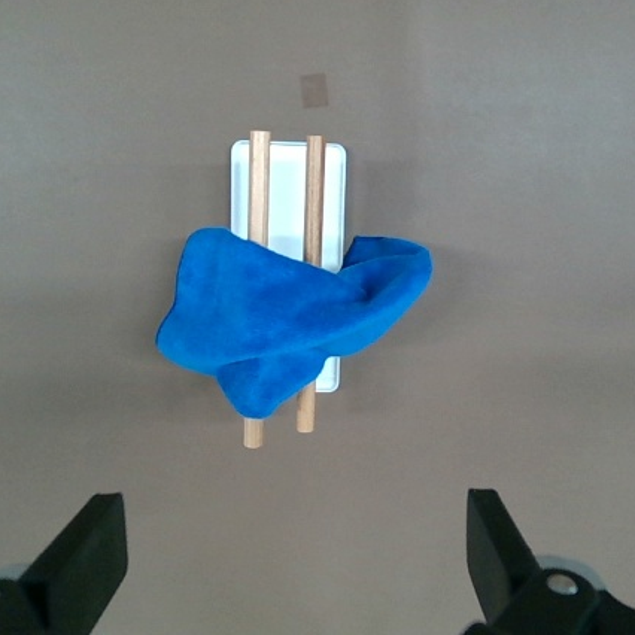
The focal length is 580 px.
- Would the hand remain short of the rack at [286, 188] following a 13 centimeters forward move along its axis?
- yes
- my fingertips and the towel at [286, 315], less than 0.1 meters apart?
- no
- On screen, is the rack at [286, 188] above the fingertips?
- Yes.
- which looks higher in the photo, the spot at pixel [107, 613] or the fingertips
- In the photo, the fingertips appear higher than the spot at pixel [107, 613].
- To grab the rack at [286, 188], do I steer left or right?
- Left, judging by the image.
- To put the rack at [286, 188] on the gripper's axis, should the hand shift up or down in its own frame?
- It's up in the gripper's frame.
